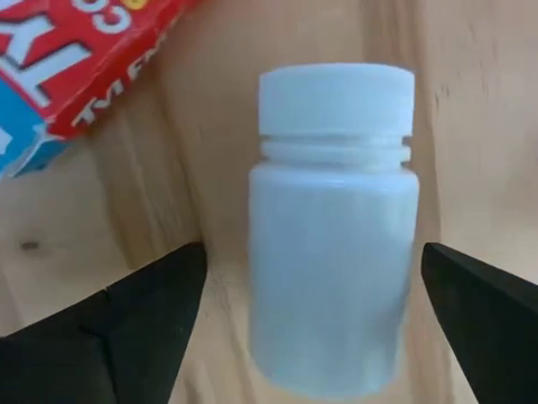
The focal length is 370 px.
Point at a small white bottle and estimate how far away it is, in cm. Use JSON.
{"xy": [332, 225], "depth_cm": 8.1}
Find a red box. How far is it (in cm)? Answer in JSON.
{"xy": [55, 56], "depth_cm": 7.7}
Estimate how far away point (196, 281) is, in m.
0.098
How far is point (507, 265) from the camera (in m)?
0.128
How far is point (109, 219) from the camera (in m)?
0.102
